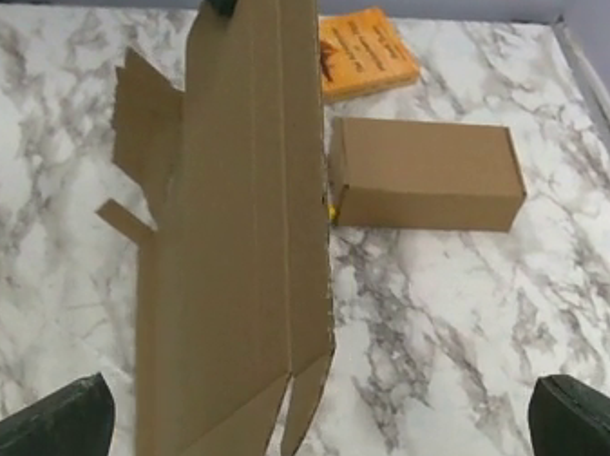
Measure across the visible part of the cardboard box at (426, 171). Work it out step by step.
True size ≈ 10.5 cm
Edges: (424, 229), (429, 124)
Size in the image = √((429 - 424)² + (229 - 124)²) = 105 px
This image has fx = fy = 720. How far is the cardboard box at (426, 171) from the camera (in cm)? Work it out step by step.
Distance from the camera = focal length · true size / size in the image = 720 · 10.5 / 105 = 72.0 cm
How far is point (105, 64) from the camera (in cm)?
75.2
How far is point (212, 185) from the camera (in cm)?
30.4
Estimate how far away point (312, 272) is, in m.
0.20
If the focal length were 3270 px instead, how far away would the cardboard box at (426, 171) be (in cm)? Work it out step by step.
Distance from the camera = focal length · true size / size in the image = 3270 · 10.5 / 105 = 327.0 cm
